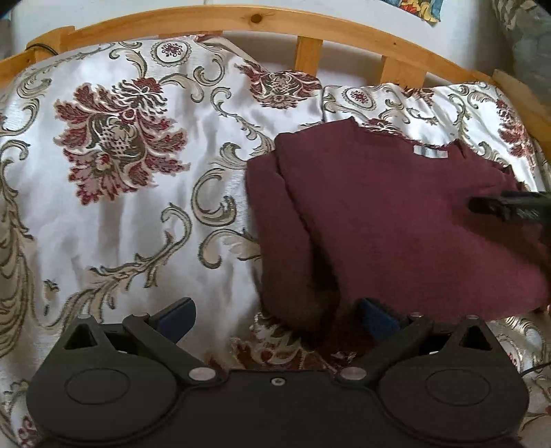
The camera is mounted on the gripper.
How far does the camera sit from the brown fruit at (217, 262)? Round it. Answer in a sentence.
This photo doesn't show any brown fruit.
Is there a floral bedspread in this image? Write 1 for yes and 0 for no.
1
